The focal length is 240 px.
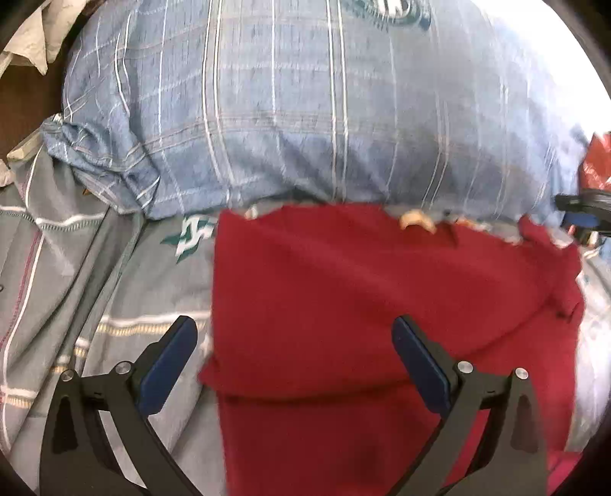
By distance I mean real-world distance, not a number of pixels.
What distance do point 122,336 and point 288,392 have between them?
15.6cm

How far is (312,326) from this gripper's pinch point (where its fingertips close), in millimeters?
20

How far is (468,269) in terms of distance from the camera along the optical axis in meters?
0.19

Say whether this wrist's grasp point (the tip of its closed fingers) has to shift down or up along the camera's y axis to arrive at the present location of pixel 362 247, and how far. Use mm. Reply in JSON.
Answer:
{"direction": "up", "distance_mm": 35}

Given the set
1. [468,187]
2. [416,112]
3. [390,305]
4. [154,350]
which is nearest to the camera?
[154,350]

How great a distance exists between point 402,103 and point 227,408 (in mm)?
355

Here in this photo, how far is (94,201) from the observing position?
200 mm

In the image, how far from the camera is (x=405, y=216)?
25.9cm

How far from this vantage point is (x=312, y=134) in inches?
9.85

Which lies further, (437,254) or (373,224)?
(373,224)

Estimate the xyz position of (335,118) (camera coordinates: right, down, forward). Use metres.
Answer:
(0.048, -0.152, 0.244)

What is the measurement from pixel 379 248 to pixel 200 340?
17.7cm

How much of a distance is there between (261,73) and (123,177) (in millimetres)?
222

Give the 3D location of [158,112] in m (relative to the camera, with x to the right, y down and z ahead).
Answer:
(-0.174, -0.174, 0.226)

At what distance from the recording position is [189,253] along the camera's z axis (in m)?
0.23

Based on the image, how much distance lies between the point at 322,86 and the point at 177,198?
0.23 m

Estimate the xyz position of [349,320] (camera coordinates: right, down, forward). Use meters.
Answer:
(0.035, 0.047, 0.144)

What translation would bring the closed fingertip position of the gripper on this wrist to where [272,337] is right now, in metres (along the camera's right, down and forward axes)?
(-0.013, 0.019, 0.005)

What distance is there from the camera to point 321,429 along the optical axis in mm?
108

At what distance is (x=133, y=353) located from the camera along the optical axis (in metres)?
0.15

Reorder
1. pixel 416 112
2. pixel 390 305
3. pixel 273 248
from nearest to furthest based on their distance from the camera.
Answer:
pixel 390 305, pixel 273 248, pixel 416 112

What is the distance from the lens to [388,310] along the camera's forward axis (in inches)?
5.97

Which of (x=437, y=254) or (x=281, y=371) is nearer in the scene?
(x=281, y=371)

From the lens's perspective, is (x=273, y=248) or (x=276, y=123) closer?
(x=273, y=248)

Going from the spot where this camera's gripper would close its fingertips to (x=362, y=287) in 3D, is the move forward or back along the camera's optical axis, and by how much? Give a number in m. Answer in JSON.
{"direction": "forward", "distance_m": 0.036}

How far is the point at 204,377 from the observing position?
13.0 centimetres

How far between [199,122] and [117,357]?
259mm
